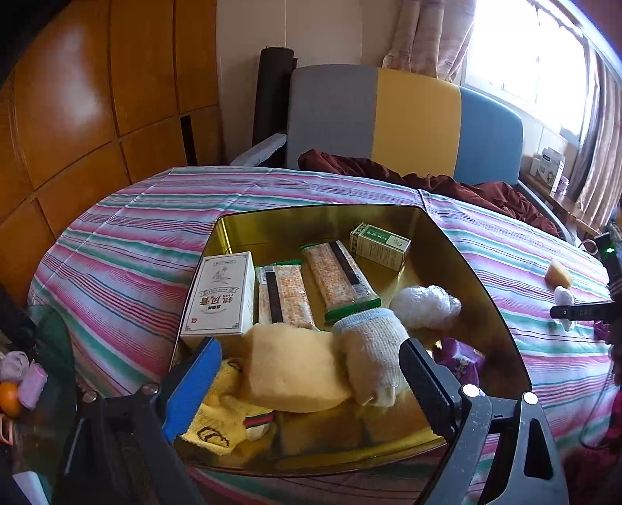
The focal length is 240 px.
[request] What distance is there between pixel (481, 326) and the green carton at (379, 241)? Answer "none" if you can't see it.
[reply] 6.1 in
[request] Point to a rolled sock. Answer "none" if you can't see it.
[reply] (373, 354)
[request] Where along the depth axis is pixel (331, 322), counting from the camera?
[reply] 9.0 in
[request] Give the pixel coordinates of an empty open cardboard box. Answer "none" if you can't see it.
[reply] none
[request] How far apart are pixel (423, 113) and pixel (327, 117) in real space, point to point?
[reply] 16.2 in
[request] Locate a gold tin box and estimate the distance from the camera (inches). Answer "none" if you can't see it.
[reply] (467, 280), 8.5 in
